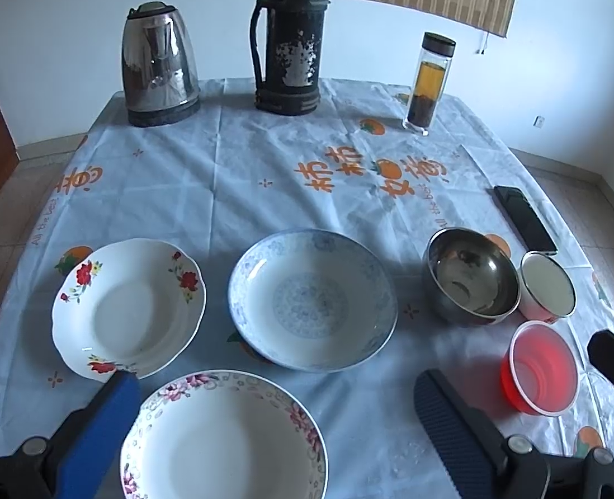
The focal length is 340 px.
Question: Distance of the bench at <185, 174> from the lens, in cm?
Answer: Looks like 51.1 cm.

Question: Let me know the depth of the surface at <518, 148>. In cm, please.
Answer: It's roughly 234.4 cm from the lens.

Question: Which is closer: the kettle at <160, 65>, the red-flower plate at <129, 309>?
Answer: It looks like the red-flower plate is nearer.

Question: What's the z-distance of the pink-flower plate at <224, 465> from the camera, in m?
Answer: Maybe 0.252 m.

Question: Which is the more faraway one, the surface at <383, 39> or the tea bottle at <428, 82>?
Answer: The surface at <383, 39> lies farther out.

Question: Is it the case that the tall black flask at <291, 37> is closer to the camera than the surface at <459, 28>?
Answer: Yes.

